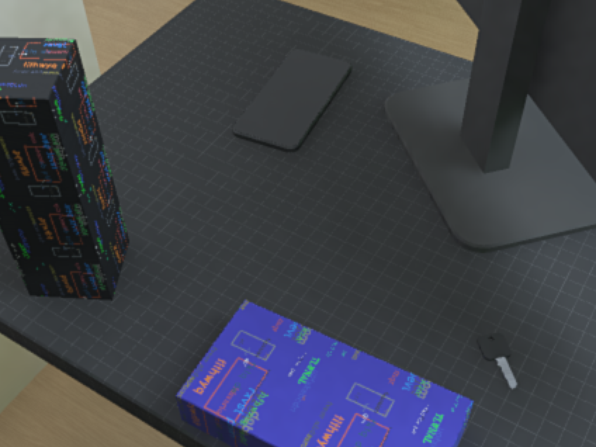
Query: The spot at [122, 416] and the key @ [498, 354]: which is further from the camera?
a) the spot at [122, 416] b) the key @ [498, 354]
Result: a)
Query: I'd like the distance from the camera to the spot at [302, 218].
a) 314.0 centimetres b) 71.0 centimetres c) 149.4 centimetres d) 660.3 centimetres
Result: b)
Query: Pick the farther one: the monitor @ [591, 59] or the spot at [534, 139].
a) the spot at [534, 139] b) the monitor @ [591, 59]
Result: a)
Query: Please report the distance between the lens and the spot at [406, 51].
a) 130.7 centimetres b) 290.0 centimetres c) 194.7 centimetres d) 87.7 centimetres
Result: d)
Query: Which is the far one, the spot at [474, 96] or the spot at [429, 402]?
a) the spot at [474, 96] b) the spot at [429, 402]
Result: a)
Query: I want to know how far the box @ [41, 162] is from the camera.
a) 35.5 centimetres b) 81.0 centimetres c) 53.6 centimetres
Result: c)
